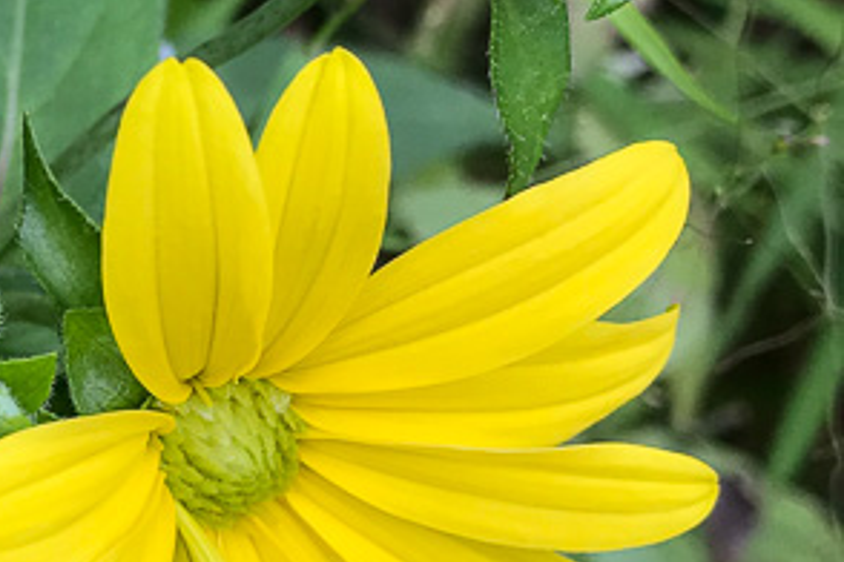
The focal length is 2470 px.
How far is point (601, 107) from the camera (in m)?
0.232
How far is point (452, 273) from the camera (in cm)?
14.7
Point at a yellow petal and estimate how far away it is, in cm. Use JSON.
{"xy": [529, 491], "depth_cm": 15.1}
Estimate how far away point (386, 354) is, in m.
0.153
